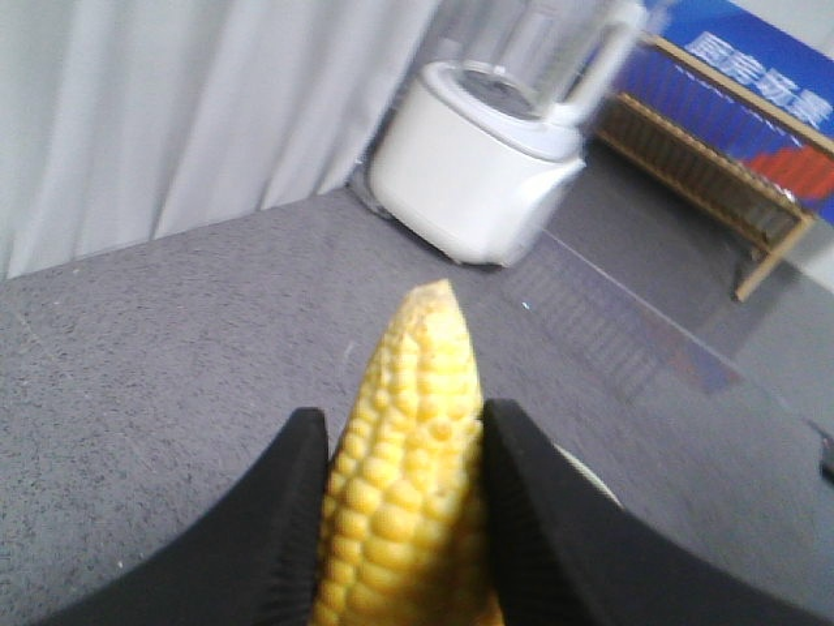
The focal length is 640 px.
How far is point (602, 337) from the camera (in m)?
0.857
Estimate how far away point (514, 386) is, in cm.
70.5
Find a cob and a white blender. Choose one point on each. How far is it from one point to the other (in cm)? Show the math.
Cob: pixel (404, 511), depth ≈ 9.5 cm
White blender: pixel (476, 162), depth ≈ 72.5 cm
Offset in the image plane ≈ 18.7 cm
Depth offset = 72.5 - 9.5 = 63.0 cm
Straight-line distance = sqrt(offset in the image plane^2 + depth offset^2) = sqrt(18.7^2 + 63.0^2) = 65.7 cm
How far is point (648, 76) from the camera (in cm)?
108.7
